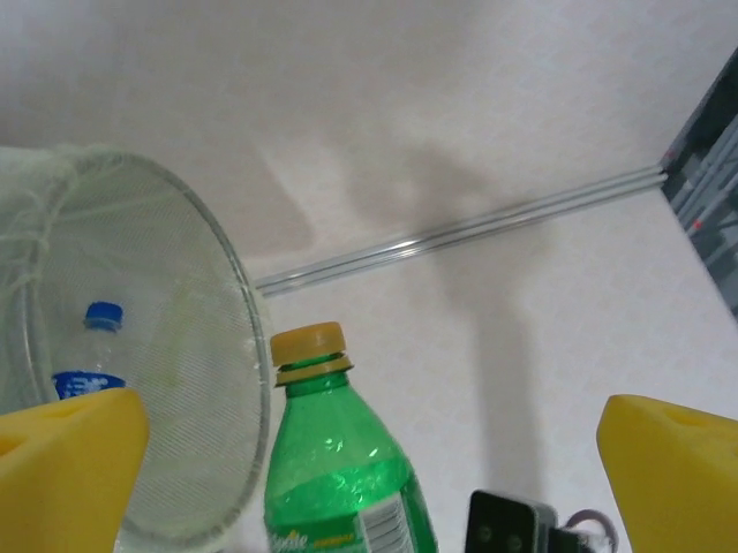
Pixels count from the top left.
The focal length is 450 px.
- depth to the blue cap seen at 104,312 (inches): 16
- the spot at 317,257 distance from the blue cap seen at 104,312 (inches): 21
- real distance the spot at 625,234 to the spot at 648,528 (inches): 35
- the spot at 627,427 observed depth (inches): 3
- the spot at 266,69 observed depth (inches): 20
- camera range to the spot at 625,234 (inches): 33
